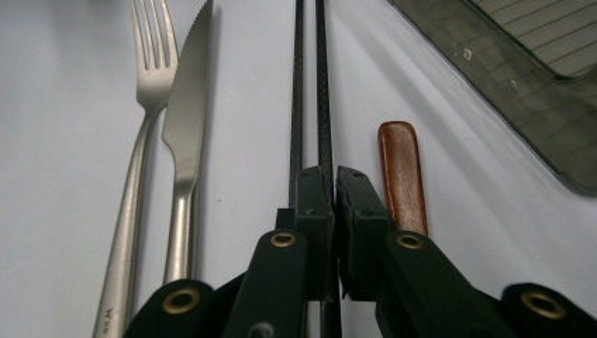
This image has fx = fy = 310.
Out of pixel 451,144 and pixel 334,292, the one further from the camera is pixel 451,144.
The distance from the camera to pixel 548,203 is 12 cm.
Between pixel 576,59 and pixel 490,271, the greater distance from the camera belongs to pixel 576,59.
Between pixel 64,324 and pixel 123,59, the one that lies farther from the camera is pixel 123,59.
